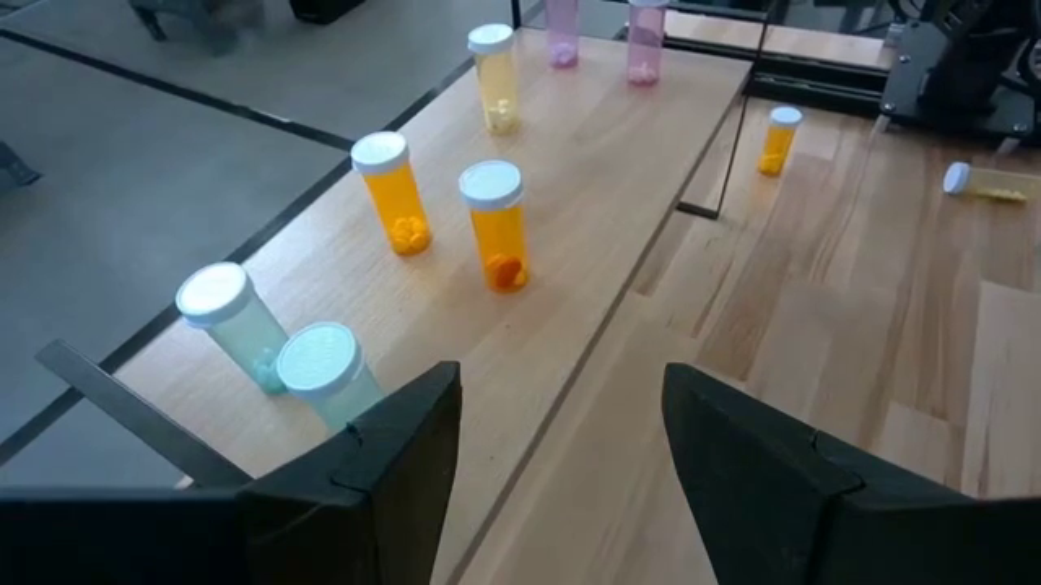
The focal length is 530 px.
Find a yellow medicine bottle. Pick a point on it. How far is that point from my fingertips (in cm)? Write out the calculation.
Where the fingertips would meet: at (572, 388), depth ~ 11.0 cm
Yellow medicine bottle: at (381, 148), depth ~ 24.5 cm
Ahead = object depth - fingertip depth = 24.5 - 11.0 = 13.5 cm
Right of the fingertips ~ -7.6 cm
Down from the fingertips ~ -8.8 cm
Straight-line distance = sqrt(ahead**2 + right**2 + down**2) = sqrt(13.5**2 + (-7.6)**2 + (-8.8)**2) = 17.8 cm
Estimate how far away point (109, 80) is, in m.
2.707
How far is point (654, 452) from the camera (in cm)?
34.6
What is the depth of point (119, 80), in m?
2.698
